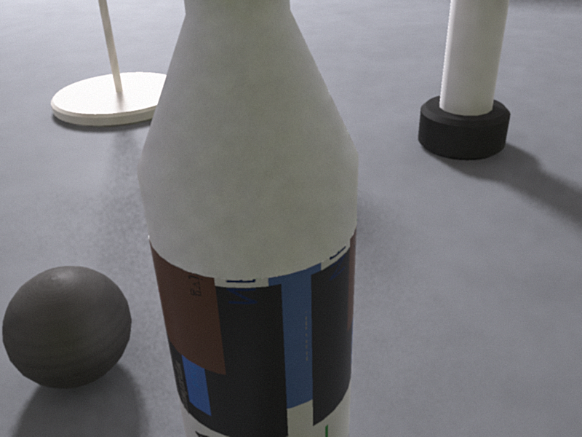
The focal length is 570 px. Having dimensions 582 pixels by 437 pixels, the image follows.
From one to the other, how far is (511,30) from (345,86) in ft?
1.17

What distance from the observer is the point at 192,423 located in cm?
19.0

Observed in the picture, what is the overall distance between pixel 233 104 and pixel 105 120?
1.510ft

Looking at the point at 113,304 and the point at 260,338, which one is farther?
the point at 113,304

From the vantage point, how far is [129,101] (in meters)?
0.58

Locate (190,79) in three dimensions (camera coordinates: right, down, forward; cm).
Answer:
(-2.4, -3.3, 13.6)

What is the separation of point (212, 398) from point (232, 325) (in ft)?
0.11

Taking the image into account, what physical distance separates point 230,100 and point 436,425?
0.600 feet

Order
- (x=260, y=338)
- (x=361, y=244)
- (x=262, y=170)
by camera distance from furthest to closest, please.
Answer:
1. (x=361, y=244)
2. (x=260, y=338)
3. (x=262, y=170)

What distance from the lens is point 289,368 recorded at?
165 millimetres

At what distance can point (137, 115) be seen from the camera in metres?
0.56

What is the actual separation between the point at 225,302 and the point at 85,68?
0.68 m

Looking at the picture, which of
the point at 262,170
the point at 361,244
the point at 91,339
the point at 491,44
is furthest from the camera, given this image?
the point at 491,44

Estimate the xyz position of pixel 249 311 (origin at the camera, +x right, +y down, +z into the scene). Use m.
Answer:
(-0.011, 0.025, 0.151)

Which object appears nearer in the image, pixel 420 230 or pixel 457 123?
pixel 420 230

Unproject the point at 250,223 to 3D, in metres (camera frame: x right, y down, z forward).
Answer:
(-0.010, 0.001, 0.138)

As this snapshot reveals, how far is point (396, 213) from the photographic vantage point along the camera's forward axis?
1.327 feet

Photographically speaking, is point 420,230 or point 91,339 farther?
point 420,230

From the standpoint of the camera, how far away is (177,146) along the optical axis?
0.14 metres

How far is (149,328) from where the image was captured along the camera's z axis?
308mm

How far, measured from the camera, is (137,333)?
0.30 metres

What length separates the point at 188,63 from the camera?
0.446 feet

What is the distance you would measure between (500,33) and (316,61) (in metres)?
0.33
